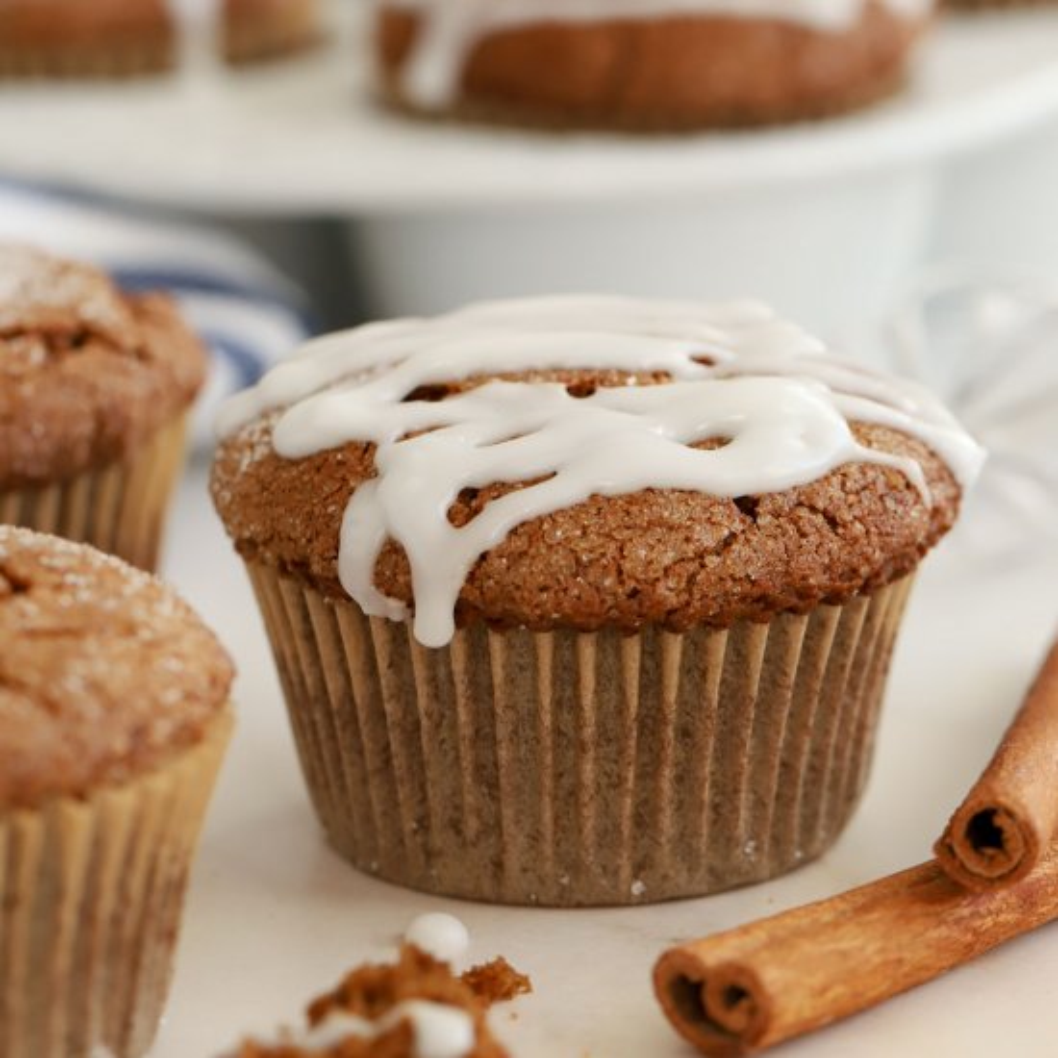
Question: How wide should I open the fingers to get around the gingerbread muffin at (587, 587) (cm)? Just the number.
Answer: 6.7

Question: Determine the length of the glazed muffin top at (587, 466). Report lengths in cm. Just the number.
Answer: 7.7

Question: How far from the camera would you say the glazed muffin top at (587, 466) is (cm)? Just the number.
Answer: 30.7

